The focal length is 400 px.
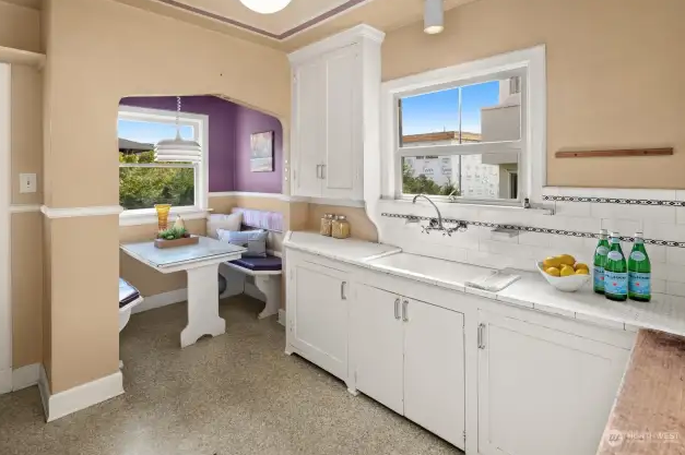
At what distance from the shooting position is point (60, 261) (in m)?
2.37

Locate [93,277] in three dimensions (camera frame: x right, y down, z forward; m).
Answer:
(-1.57, 0.32, 2.50)

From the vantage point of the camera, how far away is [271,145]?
4.58 meters

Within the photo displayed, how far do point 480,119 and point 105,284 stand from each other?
8.62 ft

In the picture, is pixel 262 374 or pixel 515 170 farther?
pixel 262 374

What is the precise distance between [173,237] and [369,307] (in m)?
2.32

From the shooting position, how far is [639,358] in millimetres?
1236

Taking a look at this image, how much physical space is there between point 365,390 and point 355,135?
174cm

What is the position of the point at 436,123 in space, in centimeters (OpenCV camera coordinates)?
(65, -72, 275)

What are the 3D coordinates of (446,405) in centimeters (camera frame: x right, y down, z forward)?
(55, 94, 209)

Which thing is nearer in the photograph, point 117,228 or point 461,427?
point 461,427

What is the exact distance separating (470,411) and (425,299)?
1.93ft

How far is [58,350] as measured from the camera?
7.84ft

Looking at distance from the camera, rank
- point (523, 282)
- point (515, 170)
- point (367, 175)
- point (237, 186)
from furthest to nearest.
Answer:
point (237, 186) > point (367, 175) > point (515, 170) > point (523, 282)

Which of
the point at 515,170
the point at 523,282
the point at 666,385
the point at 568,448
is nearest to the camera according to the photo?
the point at 666,385

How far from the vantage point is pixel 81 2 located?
235cm

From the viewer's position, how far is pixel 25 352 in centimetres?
271

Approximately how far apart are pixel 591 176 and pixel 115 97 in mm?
2813

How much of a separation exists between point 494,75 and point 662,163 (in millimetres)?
1013

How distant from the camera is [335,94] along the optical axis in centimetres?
297

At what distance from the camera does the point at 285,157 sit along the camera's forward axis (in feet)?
11.7

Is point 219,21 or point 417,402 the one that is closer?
point 417,402

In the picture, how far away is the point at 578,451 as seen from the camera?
1642 millimetres
